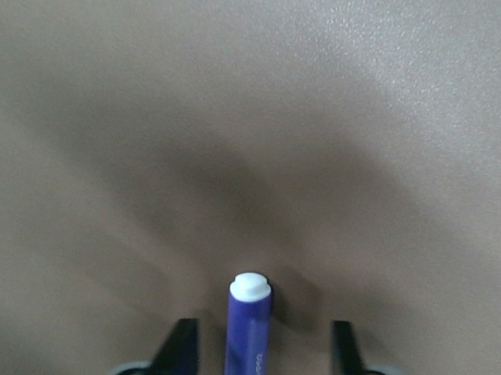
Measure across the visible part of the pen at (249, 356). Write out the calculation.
Actual size ≈ 1.5 cm
Endpoints: (226, 355), (266, 358)
Size in the image = √((266 - 226)² + (358 - 355)²) = 40 px
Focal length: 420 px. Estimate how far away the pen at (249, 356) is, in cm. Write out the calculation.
Distance = focal length · actual size / size in the image = 420 · 1.5 / 40 = 15.8 cm
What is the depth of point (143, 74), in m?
0.14
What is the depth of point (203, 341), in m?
0.17
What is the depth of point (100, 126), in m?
0.15
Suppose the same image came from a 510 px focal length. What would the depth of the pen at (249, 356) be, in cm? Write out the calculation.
Distance = focal length · actual size / size in the image = 510 · 1.5 / 40 = 19.1 cm
